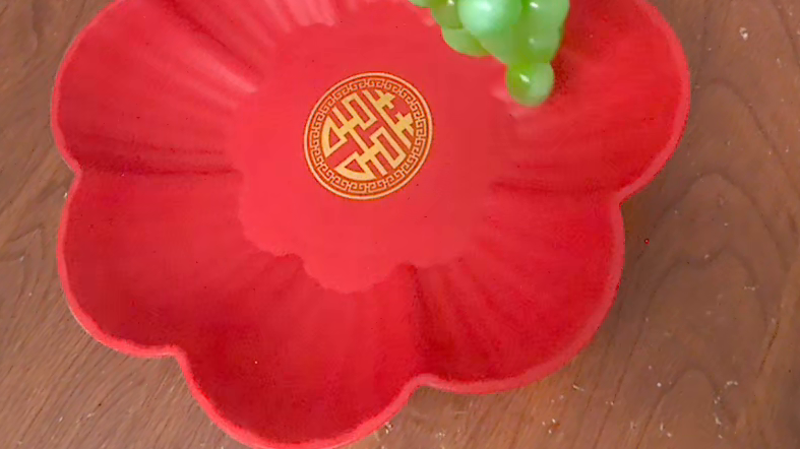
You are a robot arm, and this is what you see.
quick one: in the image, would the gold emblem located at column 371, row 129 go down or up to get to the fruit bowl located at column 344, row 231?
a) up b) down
b
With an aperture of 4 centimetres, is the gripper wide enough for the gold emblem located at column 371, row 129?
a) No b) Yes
a
